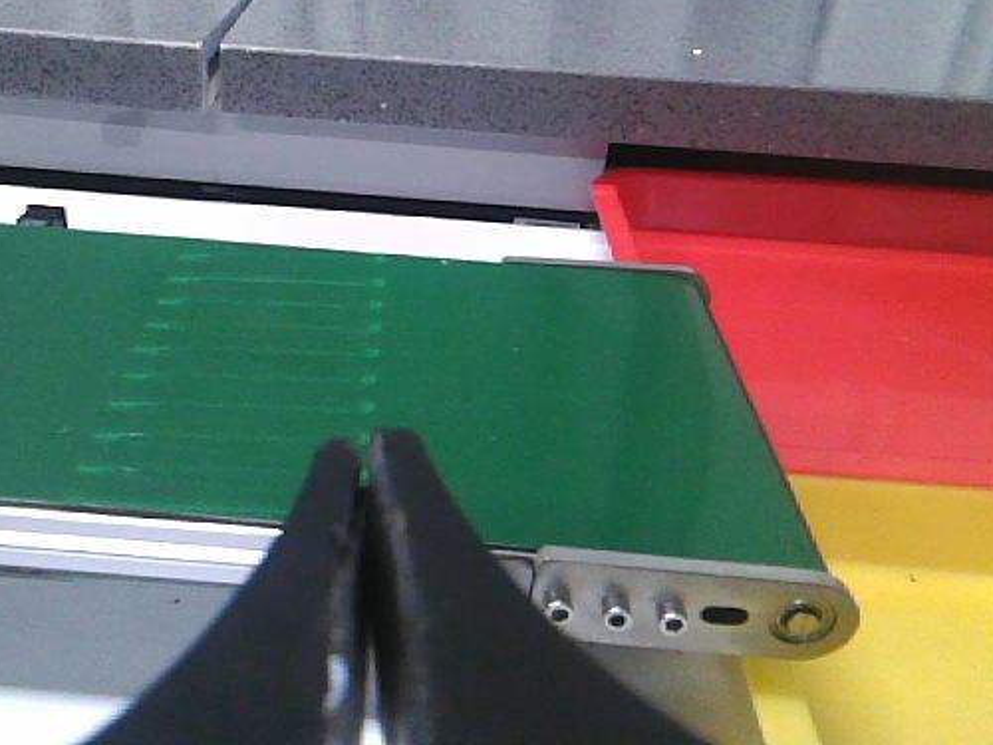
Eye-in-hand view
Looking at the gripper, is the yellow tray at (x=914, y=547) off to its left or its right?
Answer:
Right
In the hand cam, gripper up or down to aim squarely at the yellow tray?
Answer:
Down
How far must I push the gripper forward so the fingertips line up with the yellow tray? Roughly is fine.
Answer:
0.18 m
